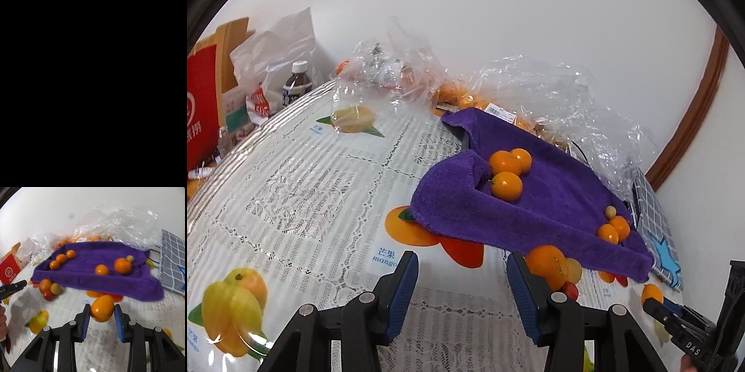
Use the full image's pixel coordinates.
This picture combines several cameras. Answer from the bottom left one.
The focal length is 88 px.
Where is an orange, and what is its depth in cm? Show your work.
Pixel: (102, 308)
Edges: (90, 308), (114, 308)
Apparent span = 114 - 90 = 24 px
Real span ≈ 3.1 cm
Distance from the camera = focal length * real span / apparent span = 88 * 3.1 / 24 = 11.4 cm
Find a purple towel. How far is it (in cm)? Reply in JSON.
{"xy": [95, 278], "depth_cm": 17.6}
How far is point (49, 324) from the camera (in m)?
0.139
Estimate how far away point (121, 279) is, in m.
0.162
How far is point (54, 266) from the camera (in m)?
0.251
